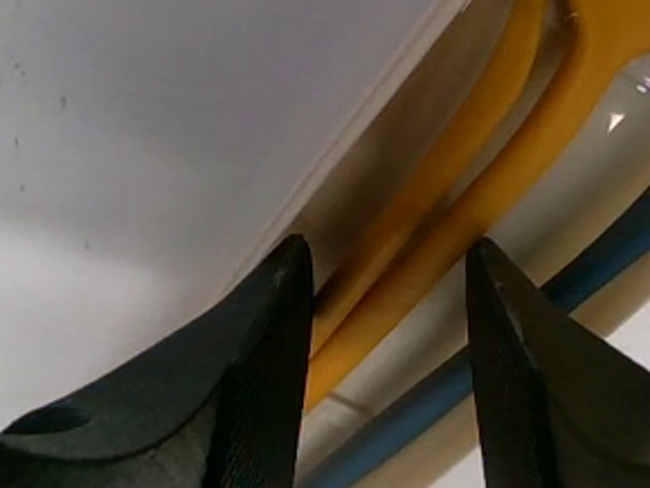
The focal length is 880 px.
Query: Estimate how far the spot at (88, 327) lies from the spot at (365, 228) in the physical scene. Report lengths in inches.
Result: 2.5
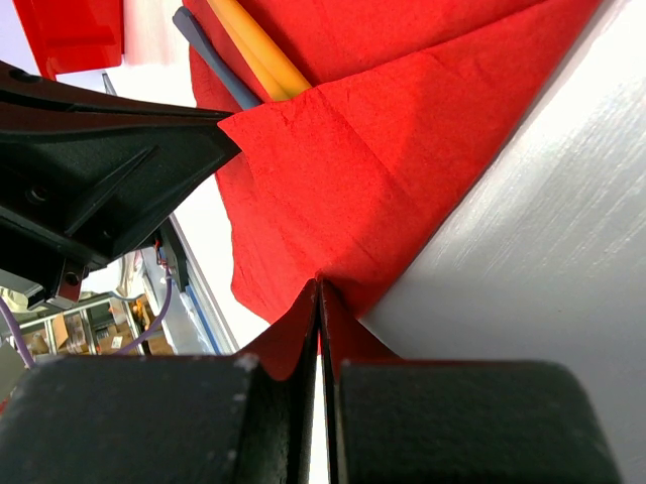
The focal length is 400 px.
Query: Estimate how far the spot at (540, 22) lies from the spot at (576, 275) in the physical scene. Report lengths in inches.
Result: 1.7
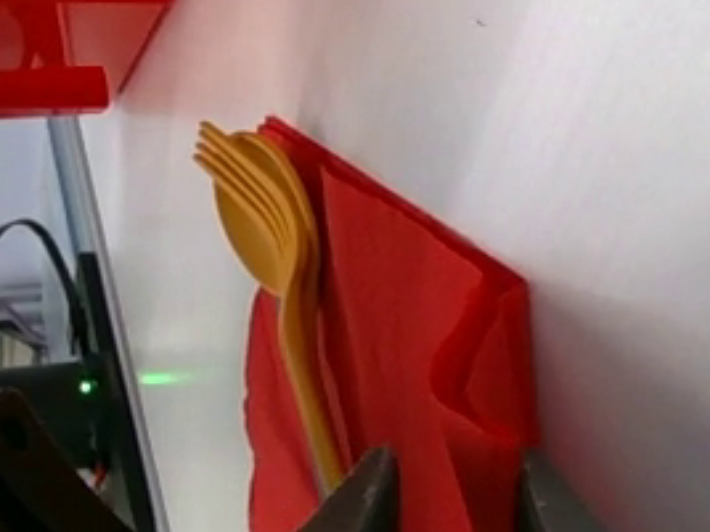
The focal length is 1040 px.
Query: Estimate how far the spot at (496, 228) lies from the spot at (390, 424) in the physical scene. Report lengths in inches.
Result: 2.4
